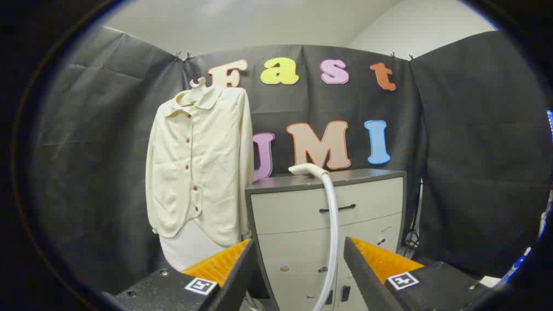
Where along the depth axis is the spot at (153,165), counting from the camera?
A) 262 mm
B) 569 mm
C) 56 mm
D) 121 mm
B)

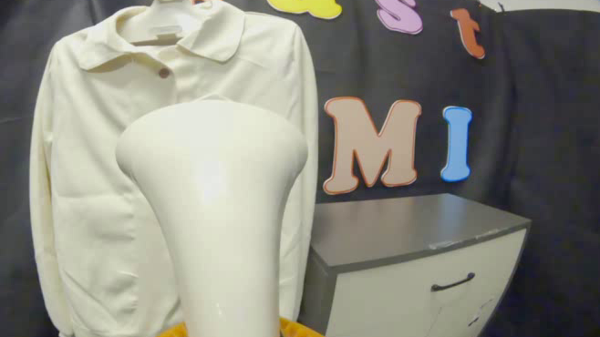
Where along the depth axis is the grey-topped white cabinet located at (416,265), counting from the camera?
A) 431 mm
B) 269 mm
A)

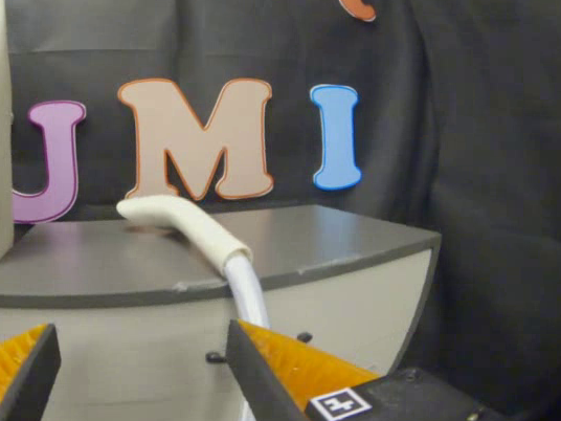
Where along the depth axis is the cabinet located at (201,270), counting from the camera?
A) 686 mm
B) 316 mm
B)

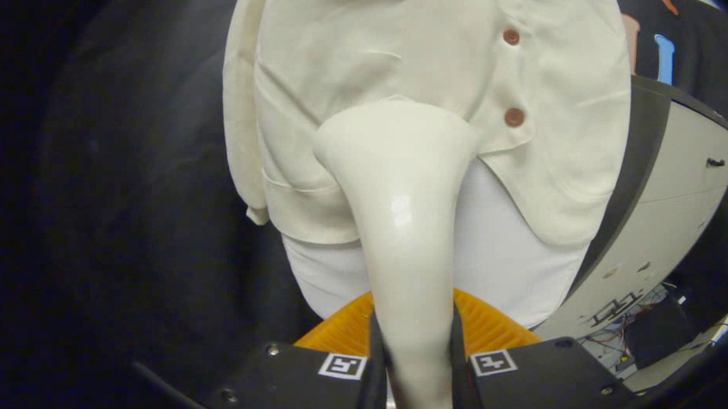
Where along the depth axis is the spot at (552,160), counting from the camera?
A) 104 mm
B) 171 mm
B)

